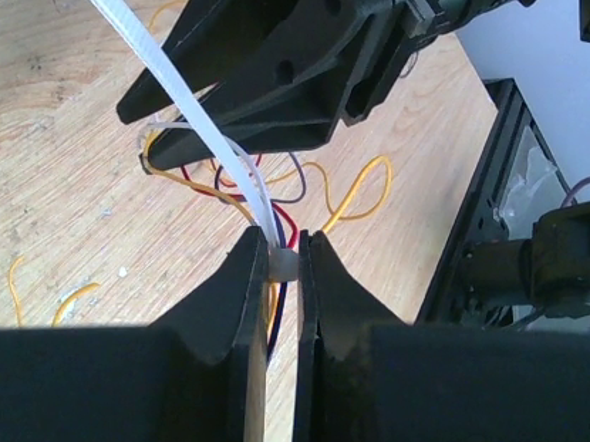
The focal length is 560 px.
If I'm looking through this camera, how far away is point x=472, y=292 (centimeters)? approx. 55.0 centimeters
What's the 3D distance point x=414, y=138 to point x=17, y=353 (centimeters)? approx. 54.2 centimeters
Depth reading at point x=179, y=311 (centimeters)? approx. 8.9 centimeters
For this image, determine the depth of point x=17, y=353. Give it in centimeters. approx. 3.4 centimeters
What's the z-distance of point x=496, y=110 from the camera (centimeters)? approx. 69.8 centimeters
